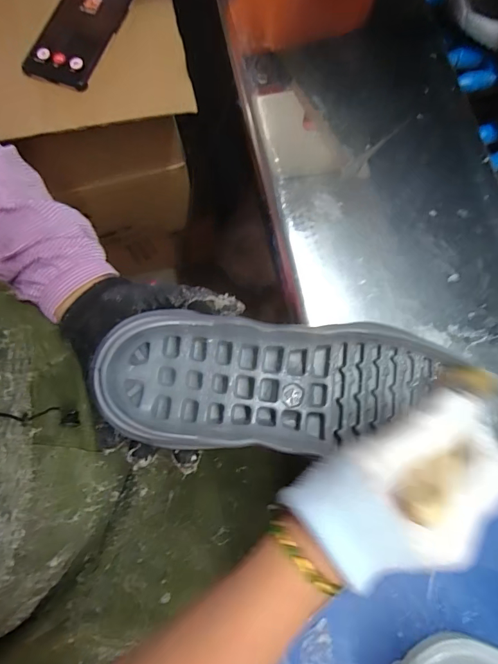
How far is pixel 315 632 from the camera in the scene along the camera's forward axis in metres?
0.280

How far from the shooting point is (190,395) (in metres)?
0.286

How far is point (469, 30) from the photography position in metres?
0.402

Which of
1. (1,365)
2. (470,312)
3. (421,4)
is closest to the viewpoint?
(1,365)

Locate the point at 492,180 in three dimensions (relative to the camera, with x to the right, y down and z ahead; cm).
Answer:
(24.3, -15.1, 36.4)

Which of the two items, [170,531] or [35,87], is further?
[35,87]

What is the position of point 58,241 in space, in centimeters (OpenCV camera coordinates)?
(-16.0, -7.7, 31.7)

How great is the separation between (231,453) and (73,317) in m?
0.224

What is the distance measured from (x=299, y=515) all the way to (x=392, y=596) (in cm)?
14.4

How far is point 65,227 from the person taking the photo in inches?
12.73

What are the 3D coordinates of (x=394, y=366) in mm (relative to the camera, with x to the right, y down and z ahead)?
(121, 28, 310)

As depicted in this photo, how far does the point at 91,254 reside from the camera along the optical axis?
0.332 m

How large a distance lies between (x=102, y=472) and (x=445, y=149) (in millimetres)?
455

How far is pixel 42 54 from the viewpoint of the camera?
428 mm

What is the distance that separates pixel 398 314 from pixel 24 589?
37.5 cm

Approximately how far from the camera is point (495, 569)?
29.3cm

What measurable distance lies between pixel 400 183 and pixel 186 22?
0.388 m

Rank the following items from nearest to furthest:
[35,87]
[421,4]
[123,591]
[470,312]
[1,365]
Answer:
[1,365], [470,312], [123,591], [421,4], [35,87]

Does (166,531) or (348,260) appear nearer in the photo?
(348,260)

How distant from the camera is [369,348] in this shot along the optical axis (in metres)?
0.309

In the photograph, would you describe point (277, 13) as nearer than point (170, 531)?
No

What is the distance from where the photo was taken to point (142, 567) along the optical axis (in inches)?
15.18

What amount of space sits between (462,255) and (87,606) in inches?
19.18
